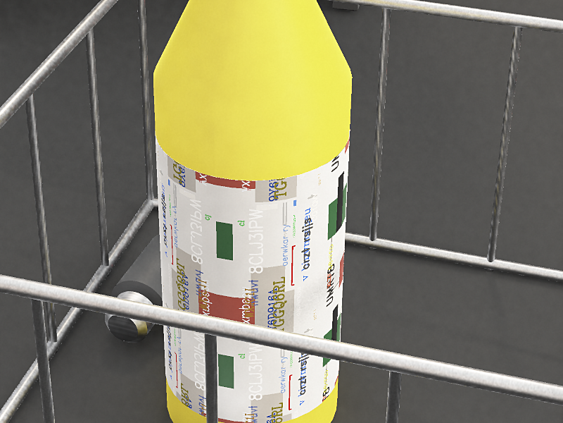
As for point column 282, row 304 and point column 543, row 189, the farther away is point column 543, row 189.
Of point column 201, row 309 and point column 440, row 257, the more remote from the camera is point column 440, row 257.
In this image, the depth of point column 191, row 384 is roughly 18.8 inches.
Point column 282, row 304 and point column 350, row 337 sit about 3.8 inches from each other.
